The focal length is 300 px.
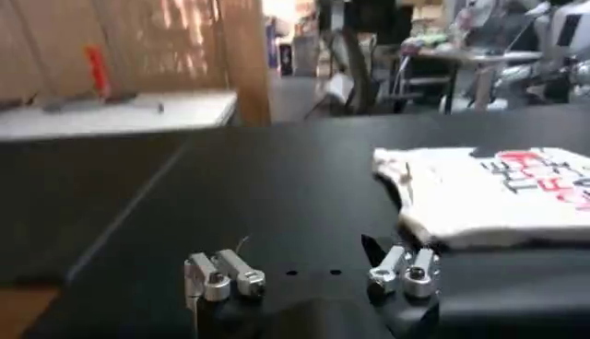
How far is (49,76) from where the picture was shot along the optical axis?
4.703ft

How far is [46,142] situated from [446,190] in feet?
2.962

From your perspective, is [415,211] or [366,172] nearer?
[415,211]

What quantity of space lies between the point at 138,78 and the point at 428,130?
51.33 inches

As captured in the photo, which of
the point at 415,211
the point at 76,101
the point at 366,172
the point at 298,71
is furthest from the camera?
the point at 298,71

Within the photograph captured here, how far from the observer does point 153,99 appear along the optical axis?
3.933ft

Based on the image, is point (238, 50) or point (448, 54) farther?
point (448, 54)

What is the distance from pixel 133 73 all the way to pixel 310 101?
3041 millimetres

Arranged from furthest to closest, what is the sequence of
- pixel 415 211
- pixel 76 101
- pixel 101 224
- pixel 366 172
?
pixel 76 101
pixel 366 172
pixel 101 224
pixel 415 211

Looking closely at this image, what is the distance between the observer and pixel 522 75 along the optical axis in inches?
78.82

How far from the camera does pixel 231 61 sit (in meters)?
1.327

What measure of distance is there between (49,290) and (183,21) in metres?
1.288

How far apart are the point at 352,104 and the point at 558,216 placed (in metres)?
1.682

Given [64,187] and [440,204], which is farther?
[64,187]

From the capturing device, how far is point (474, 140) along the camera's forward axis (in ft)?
1.880

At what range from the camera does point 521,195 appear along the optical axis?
1.159 feet

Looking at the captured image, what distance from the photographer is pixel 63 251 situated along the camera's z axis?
0.360 metres

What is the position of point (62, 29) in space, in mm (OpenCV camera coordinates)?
(-1021, -623, 1338)

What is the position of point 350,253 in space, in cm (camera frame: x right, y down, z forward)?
(6.2, 9.1, 32.7)

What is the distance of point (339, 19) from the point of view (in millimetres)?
3074

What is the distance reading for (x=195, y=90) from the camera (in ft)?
4.384

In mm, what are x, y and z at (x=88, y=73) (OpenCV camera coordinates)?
(-959, -452, 1414)

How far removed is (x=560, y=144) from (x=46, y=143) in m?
1.112
